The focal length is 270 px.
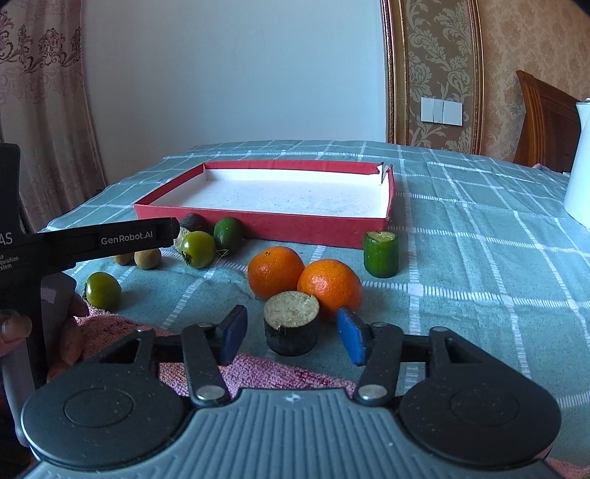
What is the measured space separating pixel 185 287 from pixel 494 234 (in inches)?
13.82

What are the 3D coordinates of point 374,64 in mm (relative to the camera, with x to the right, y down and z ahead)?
(286, -634, 782)

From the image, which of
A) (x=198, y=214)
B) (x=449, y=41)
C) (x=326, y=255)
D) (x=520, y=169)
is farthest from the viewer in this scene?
(x=449, y=41)

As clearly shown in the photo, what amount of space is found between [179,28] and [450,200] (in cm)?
110.2

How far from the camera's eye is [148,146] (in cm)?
100.7

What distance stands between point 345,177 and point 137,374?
0.405 metres

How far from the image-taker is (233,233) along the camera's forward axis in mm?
270

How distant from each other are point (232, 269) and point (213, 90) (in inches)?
36.11

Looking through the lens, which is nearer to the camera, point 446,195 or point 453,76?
point 446,195

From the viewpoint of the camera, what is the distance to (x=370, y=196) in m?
0.375

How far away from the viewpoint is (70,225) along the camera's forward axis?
1.282ft

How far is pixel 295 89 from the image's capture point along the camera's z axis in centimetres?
87.4

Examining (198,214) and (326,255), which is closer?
(326,255)

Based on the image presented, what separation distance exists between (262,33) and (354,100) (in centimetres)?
41.9

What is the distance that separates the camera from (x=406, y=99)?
79.7cm

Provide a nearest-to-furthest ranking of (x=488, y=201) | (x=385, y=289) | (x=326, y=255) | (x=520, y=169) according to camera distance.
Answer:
(x=385, y=289)
(x=326, y=255)
(x=488, y=201)
(x=520, y=169)

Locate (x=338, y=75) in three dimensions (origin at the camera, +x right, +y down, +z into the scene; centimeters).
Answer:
(16.1, -59.9, 82.8)

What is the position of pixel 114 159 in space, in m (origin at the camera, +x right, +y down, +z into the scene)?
(-0.809, -0.396, 1.025)

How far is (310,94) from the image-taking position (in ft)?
2.874

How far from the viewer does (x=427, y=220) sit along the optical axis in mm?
310

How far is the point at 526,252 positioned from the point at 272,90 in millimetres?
930

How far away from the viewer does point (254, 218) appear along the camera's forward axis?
10.94 inches

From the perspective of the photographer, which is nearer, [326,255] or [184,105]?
[326,255]
